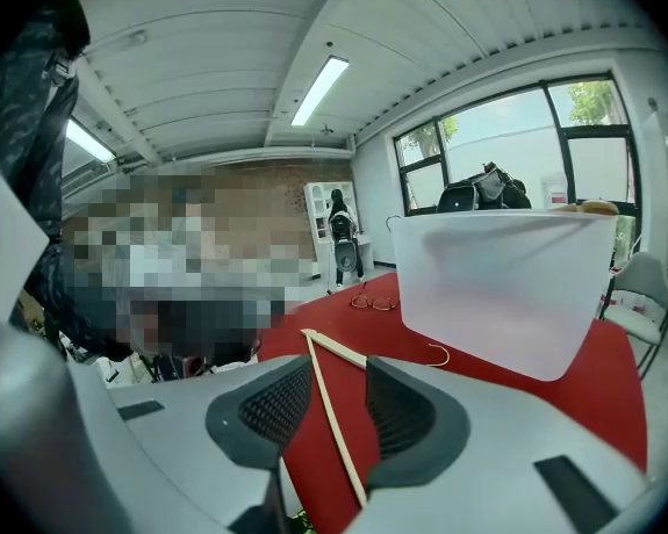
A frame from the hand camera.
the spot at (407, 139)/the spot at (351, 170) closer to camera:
The spot at (407, 139).
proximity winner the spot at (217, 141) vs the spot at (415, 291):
The spot at (415, 291).
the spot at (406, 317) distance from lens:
0.38 m.
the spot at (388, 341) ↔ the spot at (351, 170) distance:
4.46 m.
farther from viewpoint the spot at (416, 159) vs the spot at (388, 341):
The spot at (416, 159).
